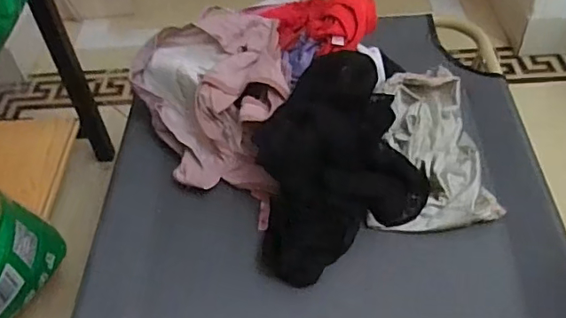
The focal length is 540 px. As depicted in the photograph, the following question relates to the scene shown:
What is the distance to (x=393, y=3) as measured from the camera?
1.396 m

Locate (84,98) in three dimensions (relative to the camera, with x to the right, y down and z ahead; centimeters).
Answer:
(-36.6, -11.2, 100.2)

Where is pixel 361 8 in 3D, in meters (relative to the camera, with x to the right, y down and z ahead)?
(0.097, -0.186, 0.673)

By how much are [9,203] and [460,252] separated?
1.893 feet

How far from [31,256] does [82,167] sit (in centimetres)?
32.9

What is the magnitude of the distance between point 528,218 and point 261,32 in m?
0.402

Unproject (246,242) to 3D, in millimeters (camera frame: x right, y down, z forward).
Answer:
(-45, 102, 672)

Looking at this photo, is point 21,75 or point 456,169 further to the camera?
point 21,75

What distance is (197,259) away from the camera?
0.649 m

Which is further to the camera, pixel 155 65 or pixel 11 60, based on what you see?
pixel 11 60

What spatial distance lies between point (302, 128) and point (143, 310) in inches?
10.44

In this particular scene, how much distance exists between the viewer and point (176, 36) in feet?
2.292

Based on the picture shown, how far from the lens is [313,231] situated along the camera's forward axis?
60.0 centimetres

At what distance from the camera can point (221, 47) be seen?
71.5 centimetres

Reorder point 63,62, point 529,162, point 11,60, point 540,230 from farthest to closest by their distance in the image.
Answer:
point 11,60
point 63,62
point 529,162
point 540,230

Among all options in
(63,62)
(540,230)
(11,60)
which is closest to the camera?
(540,230)

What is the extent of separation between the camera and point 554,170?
108.0 centimetres

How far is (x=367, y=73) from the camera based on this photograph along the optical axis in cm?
66.8

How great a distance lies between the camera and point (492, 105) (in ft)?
2.432

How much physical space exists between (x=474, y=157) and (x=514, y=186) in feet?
0.192

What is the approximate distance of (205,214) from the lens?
2.234ft

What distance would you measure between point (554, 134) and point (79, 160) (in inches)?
36.70

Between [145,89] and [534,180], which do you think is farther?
[145,89]
